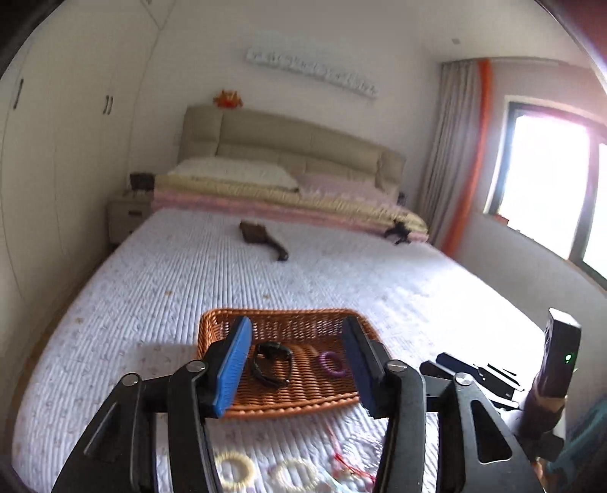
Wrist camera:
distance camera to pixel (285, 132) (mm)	1548
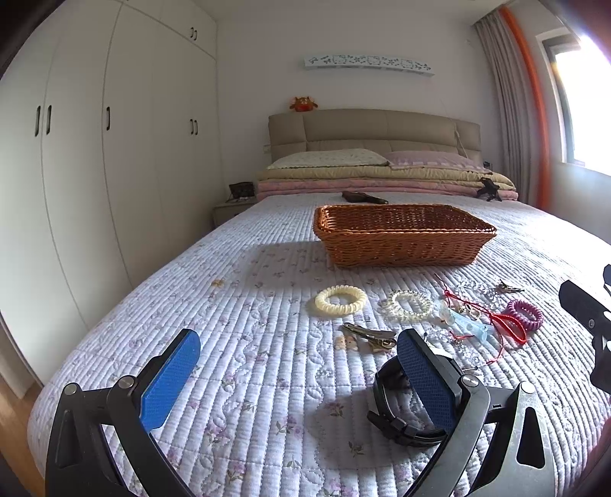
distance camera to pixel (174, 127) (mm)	1237
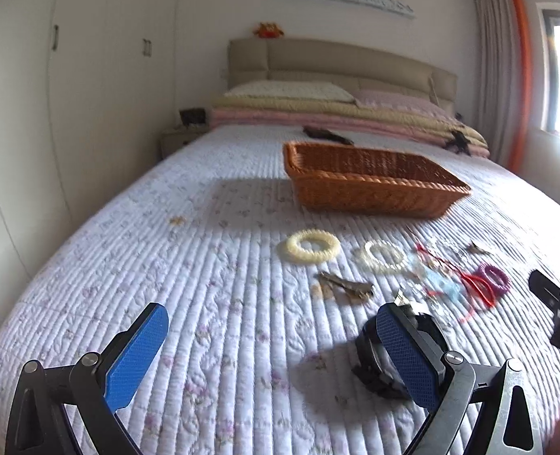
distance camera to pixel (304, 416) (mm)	115
